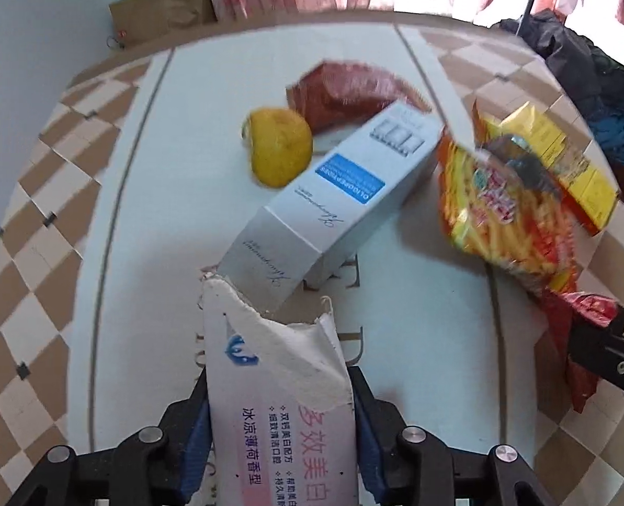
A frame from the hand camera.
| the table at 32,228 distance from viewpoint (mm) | 188 |
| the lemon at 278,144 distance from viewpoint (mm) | 164 |
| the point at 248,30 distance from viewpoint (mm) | 265 |
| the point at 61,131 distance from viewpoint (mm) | 234 |
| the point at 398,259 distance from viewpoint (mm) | 159 |
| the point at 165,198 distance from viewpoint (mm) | 184 |
